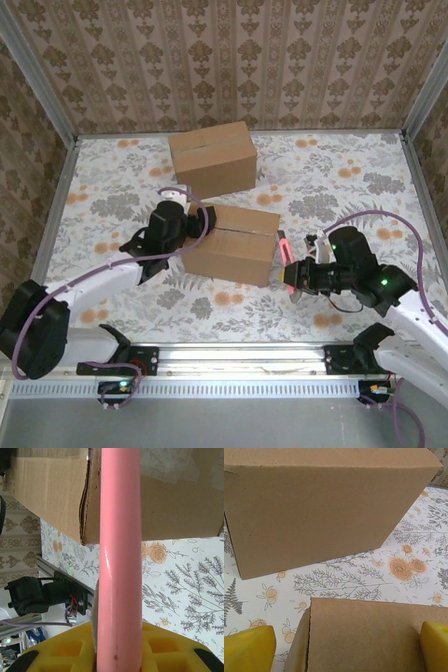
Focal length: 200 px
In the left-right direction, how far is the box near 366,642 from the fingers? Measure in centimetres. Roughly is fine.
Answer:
1 cm to the right
